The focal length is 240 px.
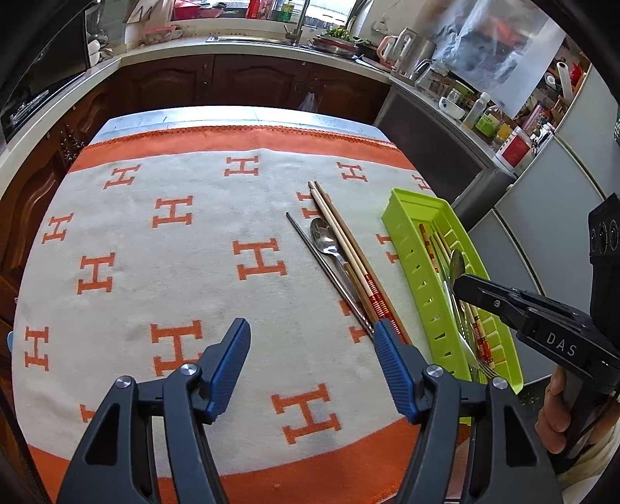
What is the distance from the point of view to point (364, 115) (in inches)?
36.74

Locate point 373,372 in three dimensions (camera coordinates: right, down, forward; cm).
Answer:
(5.9, 9.9, 19.5)

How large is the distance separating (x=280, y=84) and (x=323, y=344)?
91.5 centimetres

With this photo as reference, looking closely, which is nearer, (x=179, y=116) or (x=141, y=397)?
(x=141, y=397)

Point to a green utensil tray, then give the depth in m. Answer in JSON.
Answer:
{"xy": [411, 240], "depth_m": 0.255}

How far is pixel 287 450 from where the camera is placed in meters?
0.14

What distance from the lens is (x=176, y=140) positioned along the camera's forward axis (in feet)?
0.97

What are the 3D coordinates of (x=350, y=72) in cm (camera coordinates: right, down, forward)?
(17.0, -77.1, 72.3)

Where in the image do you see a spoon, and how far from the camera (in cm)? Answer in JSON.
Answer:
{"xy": [325, 240], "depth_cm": 25.1}

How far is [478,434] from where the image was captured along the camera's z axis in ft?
0.17

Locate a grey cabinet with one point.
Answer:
(542, 216)

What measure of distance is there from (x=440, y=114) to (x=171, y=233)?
852 mm

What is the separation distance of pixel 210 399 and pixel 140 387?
30 mm

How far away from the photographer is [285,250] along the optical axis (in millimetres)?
242

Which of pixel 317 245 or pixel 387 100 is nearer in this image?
pixel 317 245

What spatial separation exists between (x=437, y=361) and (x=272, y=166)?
1.050 feet

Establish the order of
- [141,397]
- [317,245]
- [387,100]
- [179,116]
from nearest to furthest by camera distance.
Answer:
[141,397] → [317,245] → [179,116] → [387,100]

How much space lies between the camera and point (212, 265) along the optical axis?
0.21m

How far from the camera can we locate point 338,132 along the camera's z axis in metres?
0.44

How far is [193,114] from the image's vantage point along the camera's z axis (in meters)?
0.36

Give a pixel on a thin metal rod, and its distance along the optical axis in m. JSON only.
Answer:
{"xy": [321, 260], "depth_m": 0.242}
